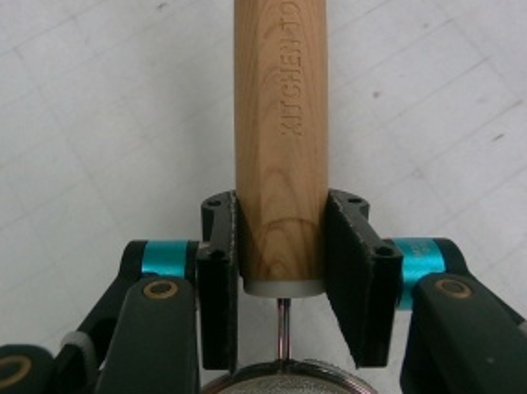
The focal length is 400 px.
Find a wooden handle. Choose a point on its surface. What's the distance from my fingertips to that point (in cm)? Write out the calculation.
Where the fingertips would meet: at (270, 232), depth ≈ 11.2 cm
Wooden handle: at (279, 13), depth ≈ 8.8 cm
Ahead = object depth - fingertip depth = 8.8 - 11.2 = -2.4 cm
Right of the fingertips ≈ 0.0 cm
Down from the fingertips ≈ -5.0 cm
Total distance = √(ahead² + right² + down²) = √((-2.4)² + 0.0² + (-5.0)²) = 5.5 cm
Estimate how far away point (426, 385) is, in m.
0.066
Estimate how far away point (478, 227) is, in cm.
13.0
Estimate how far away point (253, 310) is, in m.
0.122
